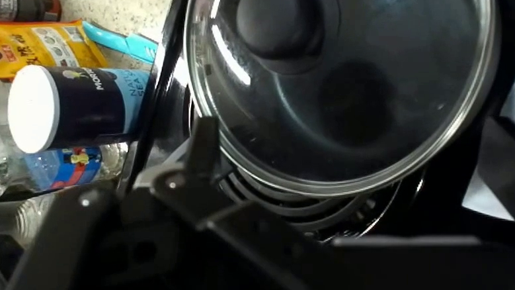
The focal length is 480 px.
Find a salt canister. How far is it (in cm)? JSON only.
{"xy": [88, 108], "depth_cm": 47.8}
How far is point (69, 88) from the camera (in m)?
0.47
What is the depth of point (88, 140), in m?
0.50
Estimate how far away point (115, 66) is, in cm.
61.9
